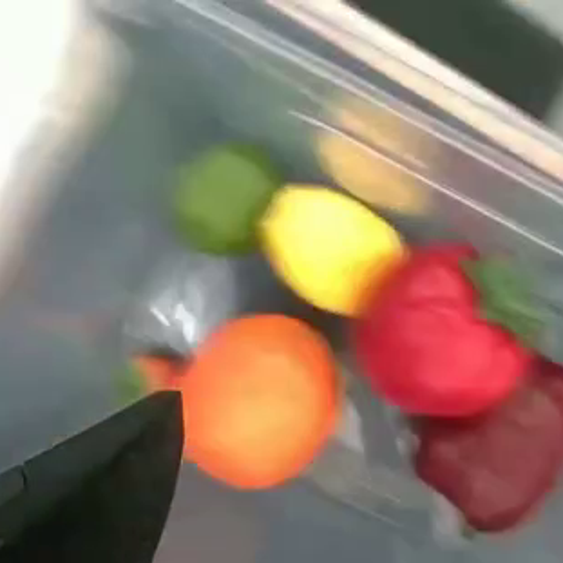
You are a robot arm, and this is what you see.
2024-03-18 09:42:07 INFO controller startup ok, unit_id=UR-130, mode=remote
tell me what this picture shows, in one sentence a blurry view from above of colorful fruit or vegetable shapes in a clear container, with a dark gripper finger poking in at the lower left.
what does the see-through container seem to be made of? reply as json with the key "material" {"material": "clear plastic"}
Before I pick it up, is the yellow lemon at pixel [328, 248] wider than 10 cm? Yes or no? No.
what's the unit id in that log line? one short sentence the unit id is UR-130.
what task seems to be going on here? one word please picking
